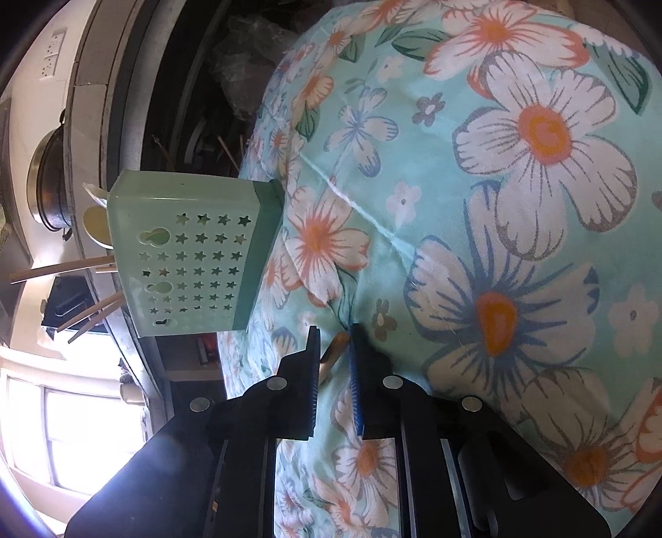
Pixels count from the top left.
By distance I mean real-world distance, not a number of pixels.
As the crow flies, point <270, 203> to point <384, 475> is 0.186 metres.
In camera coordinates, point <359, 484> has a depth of 0.091 metres.
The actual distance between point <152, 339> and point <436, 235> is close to 0.751 metres.
